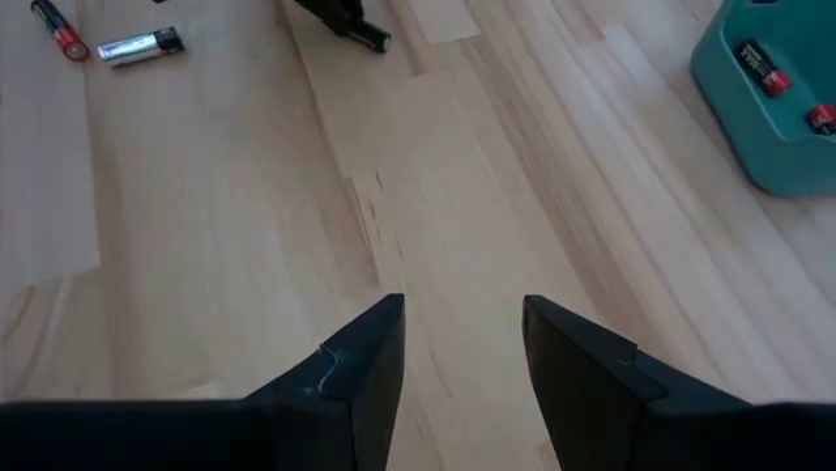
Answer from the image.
[request] Tell me whether the battery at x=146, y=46 is left or right of the teal plastic bin at x=785, y=155 in the image.
Options: left | right
[reply] left
[request] Vertically in the frame, which direction is the teal plastic bin at x=785, y=155 from the battery: down or up?
Options: up | down
[reply] down
[request] After a forward step of 0.42m, would the gripper's fingertips sit short of the battery?
Options: No | Yes
[reply] No
